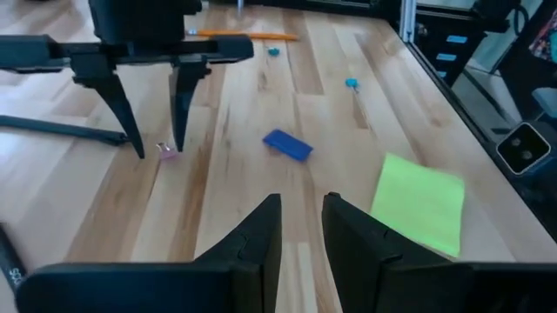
Which of these two is further from the camera: the point at (406, 209), the point at (263, 99)? Reply in plain English.
=> The point at (263, 99) is the more distant one.
Find the depth of the point at (129, 41). Roughly is fine. Reply in plain English.
=> Approximately 190 millimeters.
Measured from the camera, is the point at (181, 88) farther than the point at (139, 89)? True or false?
=> False.
The point at (180, 191) is how far from the point at (406, 209)? Roughly is fine. Reply in plain English.
=> My estimate is 203 millimeters.
Camera-to-point at (180, 191) range? Roughly is fine. Reply in plain English.
=> Roughly 244 millimeters from the viewpoint.
Camera distance of the point at (424, 243)? Roughly is fine. Reply in plain English.
=> Somewhere near 237 millimeters.
Give the 3D distance separating the point at (424, 243) and the point at (129, 41). Roughly is fine. Reply in plain English.
=> roughly 275 millimeters
Measure how far the point at (263, 99) and the point at (139, 89) are from each other. Roughly is fine. Reply in plain English.
=> Roughly 148 millimeters in a straight line.
